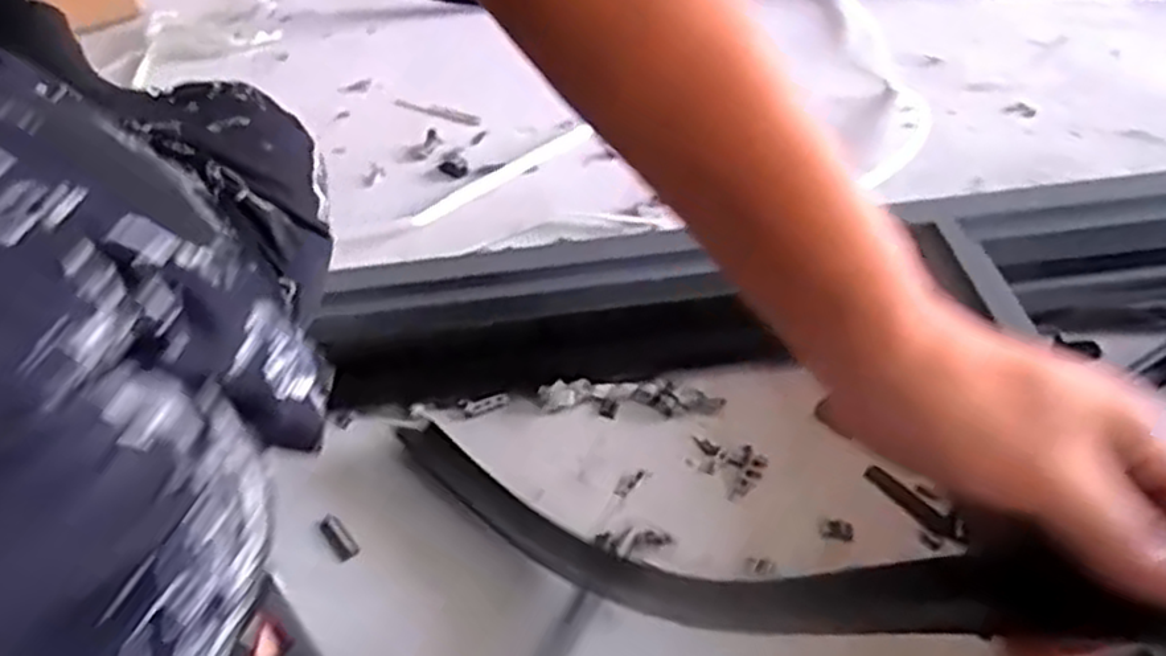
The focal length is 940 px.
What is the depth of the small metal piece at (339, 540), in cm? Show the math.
Opposite edges: (325, 516), (353, 557)
Real size ~ 2.9 cm
Size in pixels = sqrt((353 - 325)**2 + (557 - 516)**2) = 50 px
Depth = focal length * real size / size in pixels = 940 * 2.9 / 50 = 54.5 cm
